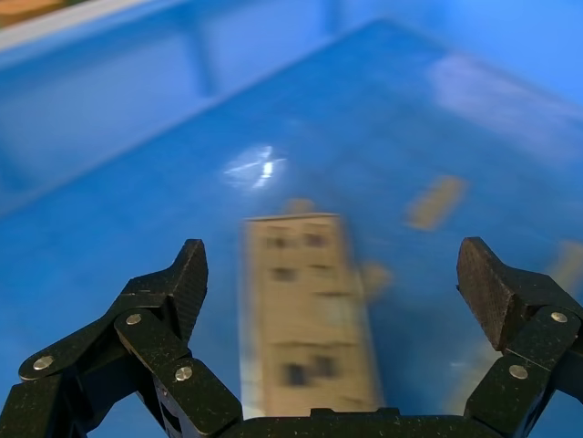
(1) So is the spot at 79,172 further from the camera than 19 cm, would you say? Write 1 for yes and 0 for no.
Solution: 1
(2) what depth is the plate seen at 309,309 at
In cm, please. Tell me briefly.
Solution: About 18.6 cm.
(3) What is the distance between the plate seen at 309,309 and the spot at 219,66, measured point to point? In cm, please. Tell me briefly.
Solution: approx 18.1 cm
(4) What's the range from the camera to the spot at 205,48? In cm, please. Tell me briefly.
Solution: I'd say 25.9 cm.
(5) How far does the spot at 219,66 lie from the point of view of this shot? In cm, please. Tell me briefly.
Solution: Depth: 27.4 cm.
